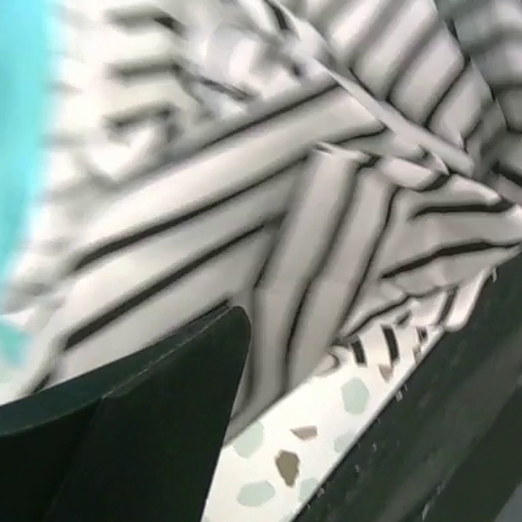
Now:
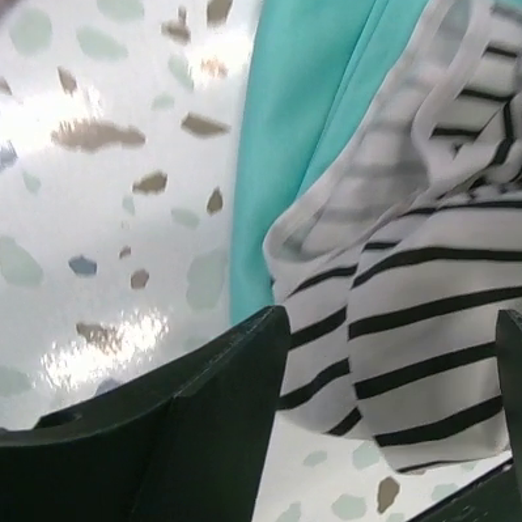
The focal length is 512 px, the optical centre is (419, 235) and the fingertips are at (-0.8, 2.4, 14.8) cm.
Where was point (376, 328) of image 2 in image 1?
[84, 337]
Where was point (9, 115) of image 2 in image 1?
out of view
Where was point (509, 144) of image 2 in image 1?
[181, 110]
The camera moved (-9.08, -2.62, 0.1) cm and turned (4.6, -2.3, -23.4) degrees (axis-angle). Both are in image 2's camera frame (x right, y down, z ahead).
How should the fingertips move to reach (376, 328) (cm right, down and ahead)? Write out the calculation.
Same point in image 1: (84, 337)
Lens distortion: small
Corrected for the turn = (84, 337) rotated by (-4.6, 2.3, 23.4) degrees = (89, 240)
Disparity in x = 89 - 376 = -287 px
Pixels from centre = 89 - 419 = -330 px
Depth = (focal length · move right - pixels from centre · move ahead) / disparity = (512 · (-9.08) - (-330) · 0.1) / (-287) = (-4648.96 - (-33)) / (-287) = -4615.96 / (-287) = 16.1 cm
Right of the camera = (x - centre x) · depth / focal length = (376 - 419) · 16.1 / 512 = -1.4 cm
Down from the camera = (y - centre y) · depth / focal length = (328 - 235) · 16.1 / 512 = 2.9 cm
From the fingertips = (right, down, depth) - fingertips = (-1.4, 2.9, 16.1) - (-0.8, 2.4, 14.8) = (-0.6, 0.5, 1.3) cm
Would closing now pinch that exact spot? maybe
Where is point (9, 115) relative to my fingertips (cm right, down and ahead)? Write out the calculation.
Same point in image 1: out of view, so can't triangulate
Estimated depth ≈ 18.6 cm
Right of the camera ≈ -15.1 cm
Down from the camera ≈ -4.4 cm
From the fingertips = (right, down, depth) - fingertips = (-15.1, -4.4, 18.6) - (-0.8, 2.4, 14.8) = (-14.3, -6.8, 3.8) cm
Would closing now pinch that exact spot? no
